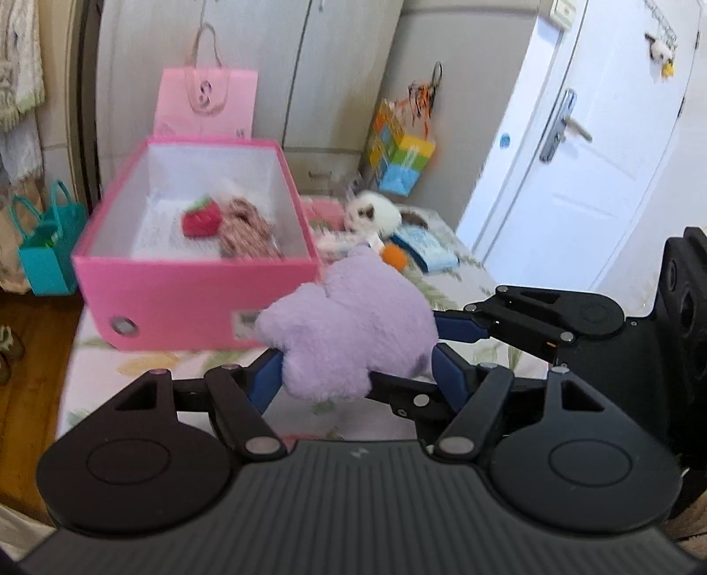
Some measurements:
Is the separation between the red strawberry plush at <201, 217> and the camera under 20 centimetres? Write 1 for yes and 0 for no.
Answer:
0
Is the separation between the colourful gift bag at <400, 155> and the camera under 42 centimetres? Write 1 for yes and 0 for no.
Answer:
0
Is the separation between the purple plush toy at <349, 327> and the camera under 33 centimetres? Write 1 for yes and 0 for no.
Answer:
1
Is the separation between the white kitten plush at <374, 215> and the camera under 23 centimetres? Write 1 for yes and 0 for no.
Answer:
0
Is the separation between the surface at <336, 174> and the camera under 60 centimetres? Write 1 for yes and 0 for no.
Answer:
0
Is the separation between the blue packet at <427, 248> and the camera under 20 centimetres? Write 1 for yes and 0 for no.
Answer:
0
